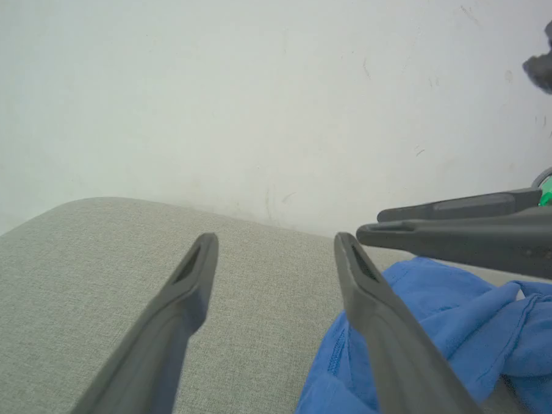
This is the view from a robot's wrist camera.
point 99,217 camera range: 403 mm
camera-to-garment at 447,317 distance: 249 mm
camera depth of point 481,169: 468 mm
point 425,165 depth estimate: 485 mm
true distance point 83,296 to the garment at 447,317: 316 mm
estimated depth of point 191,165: 567 mm
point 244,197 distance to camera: 578 mm
